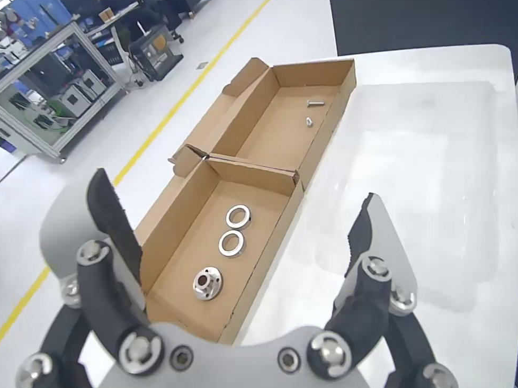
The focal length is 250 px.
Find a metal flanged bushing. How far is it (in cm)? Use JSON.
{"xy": [207, 284], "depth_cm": 43.6}
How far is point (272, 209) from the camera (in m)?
0.479
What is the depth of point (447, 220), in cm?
34.7
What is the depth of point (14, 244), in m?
2.134
